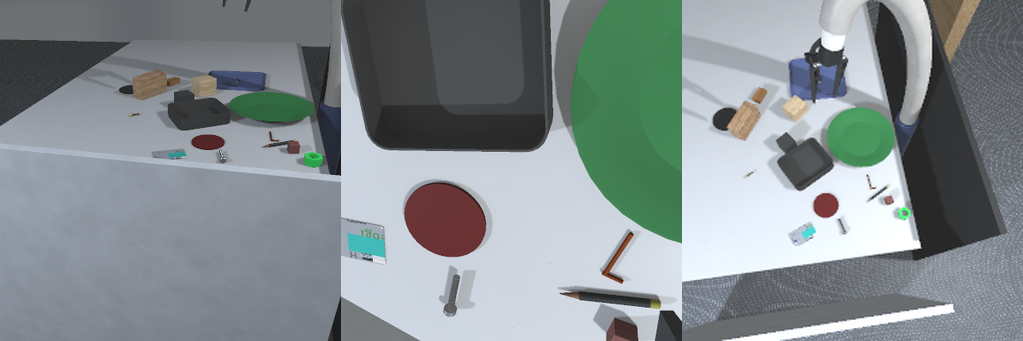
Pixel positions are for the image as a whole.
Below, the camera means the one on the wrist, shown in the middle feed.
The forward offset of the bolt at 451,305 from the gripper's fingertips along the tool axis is 33.2 centimetres.
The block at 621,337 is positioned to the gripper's right.
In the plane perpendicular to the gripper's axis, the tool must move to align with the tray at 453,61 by 3.6 centimetres left and 0.3 centimetres up.
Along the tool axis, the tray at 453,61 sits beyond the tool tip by 32.3 centimetres.
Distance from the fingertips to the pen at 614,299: 39.3 centimetres.
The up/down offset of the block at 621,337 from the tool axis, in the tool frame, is 26.5 centimetres down.
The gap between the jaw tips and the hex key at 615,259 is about 36.8 centimetres.
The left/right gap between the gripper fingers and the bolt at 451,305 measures 4.9 centimetres left.
